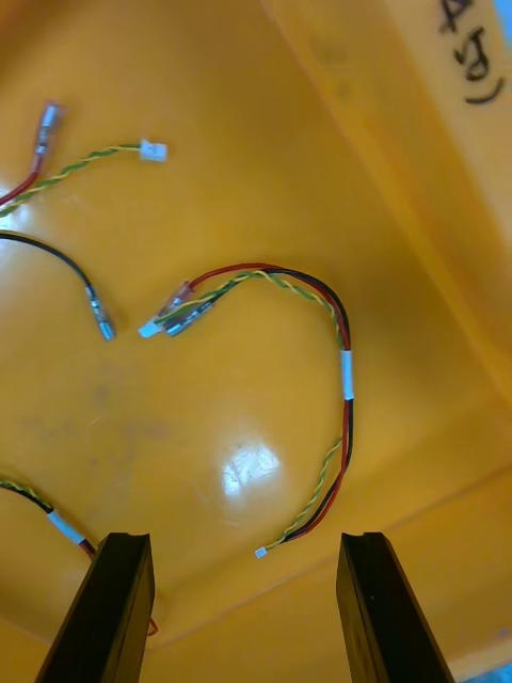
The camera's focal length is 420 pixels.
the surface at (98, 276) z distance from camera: 158 mm
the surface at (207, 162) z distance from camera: 143 mm
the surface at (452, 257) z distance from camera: 150 mm
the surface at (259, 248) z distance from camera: 157 mm
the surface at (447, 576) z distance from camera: 198 mm
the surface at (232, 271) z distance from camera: 160 mm
